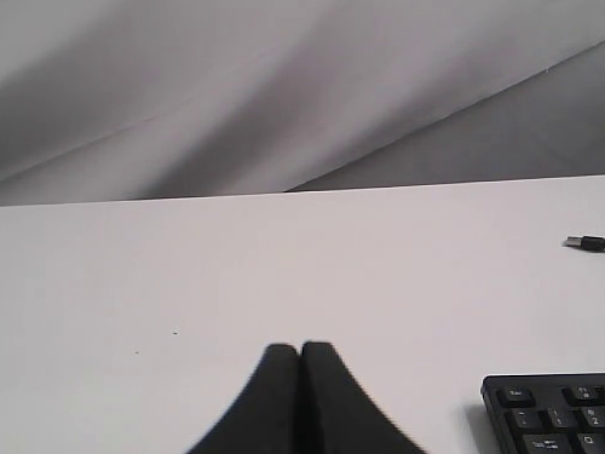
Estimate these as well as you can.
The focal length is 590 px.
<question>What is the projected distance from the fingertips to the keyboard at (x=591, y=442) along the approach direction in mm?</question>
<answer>Approx. 164 millimetres</answer>
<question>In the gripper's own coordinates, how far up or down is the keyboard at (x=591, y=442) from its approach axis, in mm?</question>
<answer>136 millimetres down</answer>
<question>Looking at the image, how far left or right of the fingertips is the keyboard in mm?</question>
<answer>156 millimetres to the right</answer>
